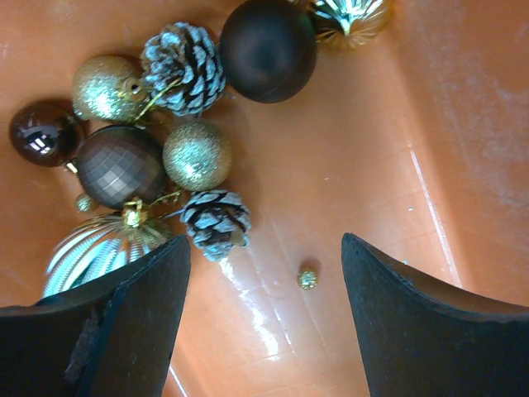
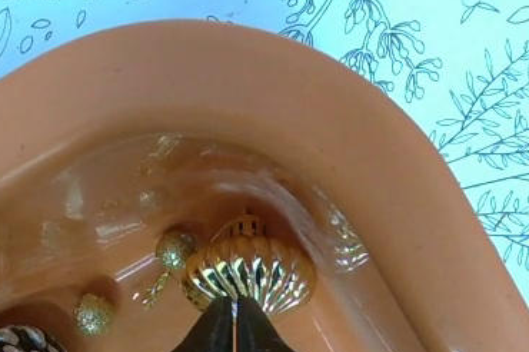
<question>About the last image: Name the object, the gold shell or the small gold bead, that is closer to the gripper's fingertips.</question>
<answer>gold shell</answer>
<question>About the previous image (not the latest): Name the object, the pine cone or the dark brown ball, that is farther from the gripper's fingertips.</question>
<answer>dark brown ball</answer>
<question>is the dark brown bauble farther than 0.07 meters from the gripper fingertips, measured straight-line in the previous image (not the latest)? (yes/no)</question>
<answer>yes</answer>
